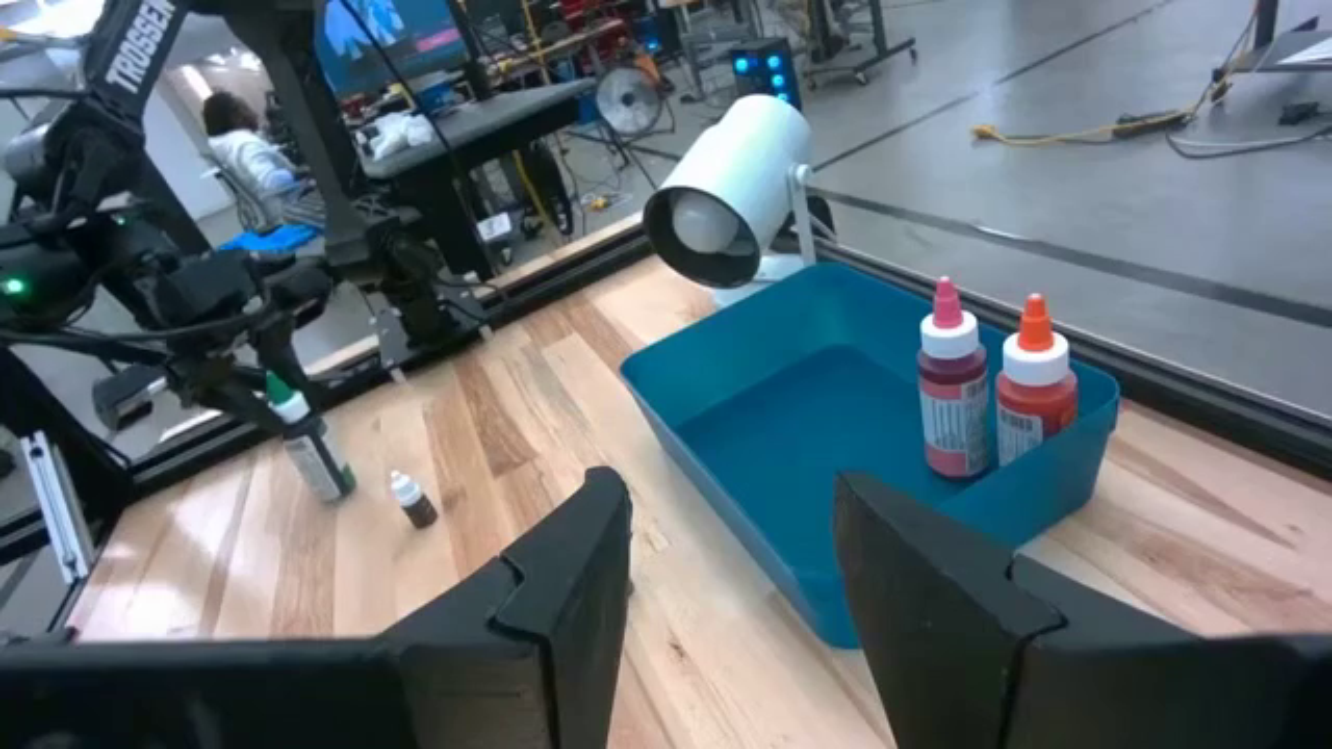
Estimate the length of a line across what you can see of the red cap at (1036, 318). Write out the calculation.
Real size: about 2.6 cm
Edge pixels: (1036, 294), (1036, 350)
Apparent size = 350 - 294 = 56 px
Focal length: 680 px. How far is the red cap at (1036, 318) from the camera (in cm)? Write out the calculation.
Depth = focal length * real size / apparent size = 680 * 2.6 / 56 = 31.6 cm
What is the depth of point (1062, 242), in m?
2.397
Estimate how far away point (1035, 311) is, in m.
0.307
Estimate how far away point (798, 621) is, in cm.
34.9
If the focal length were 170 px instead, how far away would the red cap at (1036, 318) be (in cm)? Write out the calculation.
Depth = focal length * real size / apparent size = 170 * 2.6 / 56 = 7.9 cm
